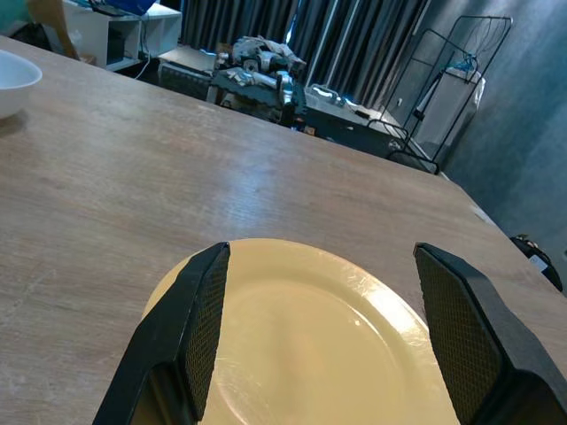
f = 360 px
[request] Nearer to camera: point x=66, y=108, or point x=399, y=311? Reply in plain English.
[reply] Point x=399, y=311 is nearer.
[request] Nearer to camera: the glossy yellow plate at x=311, y=328, or point x=294, y=140? Reply in plain English.
[reply] The glossy yellow plate at x=311, y=328 is nearer.
[request] Nearer to camera: point x=29, y=127, or point x=2, y=200? Reply in plain English.
[reply] Point x=2, y=200 is nearer.
[request] Nearer to camera: point x=484, y=310, or point x=241, y=253? Reply in plain English.
[reply] Point x=484, y=310 is nearer.
[request] I'm wondering how far the glossy yellow plate at x=311, y=328 is from point x=29, y=127. Reply in plain English.
[reply] They're about 13.9 inches apart.
